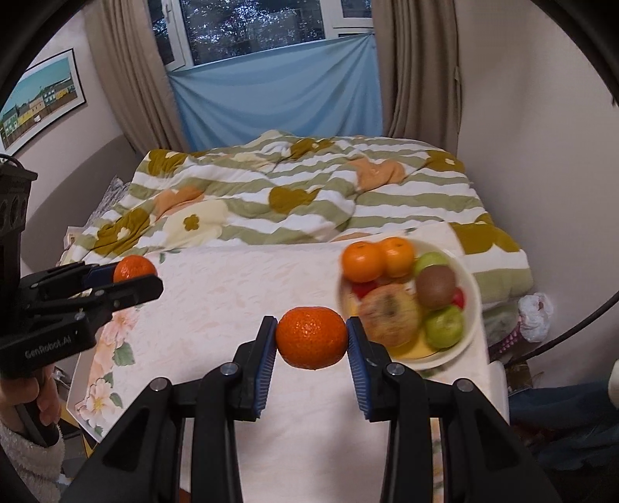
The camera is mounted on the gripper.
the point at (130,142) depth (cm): 115.3
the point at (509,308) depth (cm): 47.0
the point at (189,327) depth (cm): 32.7
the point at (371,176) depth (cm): 81.2
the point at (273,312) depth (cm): 32.7
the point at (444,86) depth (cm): 85.3
